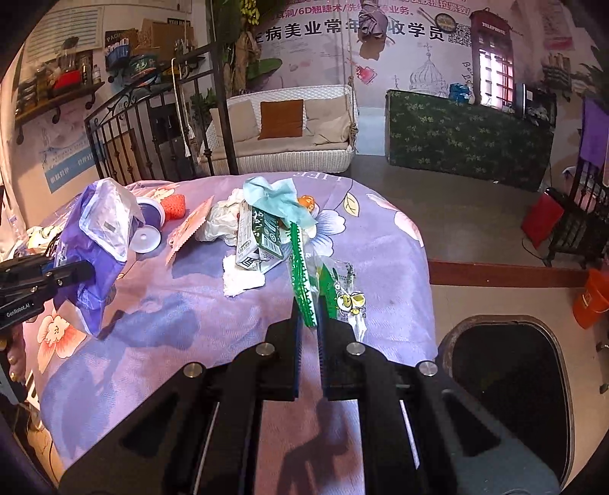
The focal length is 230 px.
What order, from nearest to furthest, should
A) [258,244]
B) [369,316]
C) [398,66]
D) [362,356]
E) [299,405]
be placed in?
[362,356] → [299,405] → [369,316] → [258,244] → [398,66]

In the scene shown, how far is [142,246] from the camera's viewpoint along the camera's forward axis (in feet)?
1.073

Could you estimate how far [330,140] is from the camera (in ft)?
4.388

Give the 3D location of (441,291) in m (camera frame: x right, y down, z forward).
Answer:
(0.647, 0.217, 0.998)

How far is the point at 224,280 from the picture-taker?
0.288 metres

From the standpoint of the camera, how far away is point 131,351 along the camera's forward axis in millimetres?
169

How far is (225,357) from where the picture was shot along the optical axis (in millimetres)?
175

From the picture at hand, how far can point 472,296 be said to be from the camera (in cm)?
94.1

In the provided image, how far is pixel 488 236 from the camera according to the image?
1.082m

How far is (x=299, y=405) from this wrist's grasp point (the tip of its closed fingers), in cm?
8.2

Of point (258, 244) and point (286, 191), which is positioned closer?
point (258, 244)

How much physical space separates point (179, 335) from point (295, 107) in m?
1.856

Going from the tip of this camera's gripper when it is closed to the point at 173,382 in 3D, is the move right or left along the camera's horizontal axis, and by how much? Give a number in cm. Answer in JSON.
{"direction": "left", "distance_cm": 4.4}

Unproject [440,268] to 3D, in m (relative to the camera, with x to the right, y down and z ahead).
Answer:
(0.633, 0.104, 0.995)

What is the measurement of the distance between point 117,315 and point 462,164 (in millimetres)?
2464

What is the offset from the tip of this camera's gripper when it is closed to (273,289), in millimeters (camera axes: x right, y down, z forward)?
(-42, 13, 139)

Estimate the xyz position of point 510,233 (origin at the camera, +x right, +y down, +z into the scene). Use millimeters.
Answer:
(1287, -85, 1086)

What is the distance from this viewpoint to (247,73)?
1863 mm

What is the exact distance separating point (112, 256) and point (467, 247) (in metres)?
1.336

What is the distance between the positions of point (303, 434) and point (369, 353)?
0.353 ft

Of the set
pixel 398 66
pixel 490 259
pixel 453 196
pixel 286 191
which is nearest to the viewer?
pixel 286 191

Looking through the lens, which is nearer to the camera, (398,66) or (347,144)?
(347,144)

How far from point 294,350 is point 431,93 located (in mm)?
2709

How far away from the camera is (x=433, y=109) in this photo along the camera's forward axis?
1.605m

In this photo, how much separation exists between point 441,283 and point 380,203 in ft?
2.952

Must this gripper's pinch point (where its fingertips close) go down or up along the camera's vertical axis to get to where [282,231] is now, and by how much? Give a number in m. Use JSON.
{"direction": "up", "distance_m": 0.058}

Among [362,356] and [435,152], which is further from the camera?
[435,152]
